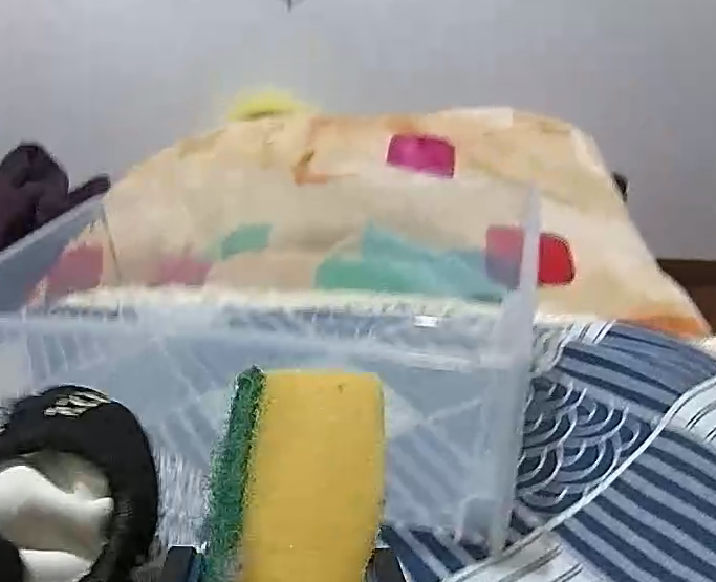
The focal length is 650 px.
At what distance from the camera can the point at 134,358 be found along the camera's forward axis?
20.4cm

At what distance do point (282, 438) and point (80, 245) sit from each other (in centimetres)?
28.8

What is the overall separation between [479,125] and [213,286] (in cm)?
55.7

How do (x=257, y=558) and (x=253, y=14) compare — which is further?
(x=253, y=14)

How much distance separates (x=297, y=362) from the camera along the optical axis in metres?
0.186

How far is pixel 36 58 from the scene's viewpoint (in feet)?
4.999

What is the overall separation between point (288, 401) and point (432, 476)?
0.096m

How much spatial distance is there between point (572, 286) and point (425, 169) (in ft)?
0.956

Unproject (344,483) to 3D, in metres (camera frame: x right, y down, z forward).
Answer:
(-0.002, 0.032, 0.106)

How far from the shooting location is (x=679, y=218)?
1.635 m

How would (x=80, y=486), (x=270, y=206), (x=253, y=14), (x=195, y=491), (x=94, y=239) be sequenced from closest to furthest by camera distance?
(x=80, y=486), (x=195, y=491), (x=94, y=239), (x=270, y=206), (x=253, y=14)

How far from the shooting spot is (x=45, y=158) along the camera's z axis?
916 mm

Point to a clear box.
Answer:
(189, 338)

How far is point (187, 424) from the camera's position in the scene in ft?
0.703

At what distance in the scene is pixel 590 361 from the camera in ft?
0.956

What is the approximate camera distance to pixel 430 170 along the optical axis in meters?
0.776

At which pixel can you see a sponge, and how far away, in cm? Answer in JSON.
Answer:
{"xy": [305, 535], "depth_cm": 9.9}

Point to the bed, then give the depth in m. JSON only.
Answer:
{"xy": [659, 473], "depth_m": 0.217}

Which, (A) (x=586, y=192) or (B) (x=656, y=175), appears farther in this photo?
(B) (x=656, y=175)

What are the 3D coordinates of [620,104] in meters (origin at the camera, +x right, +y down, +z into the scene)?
(0.669, -0.495, 1.518)
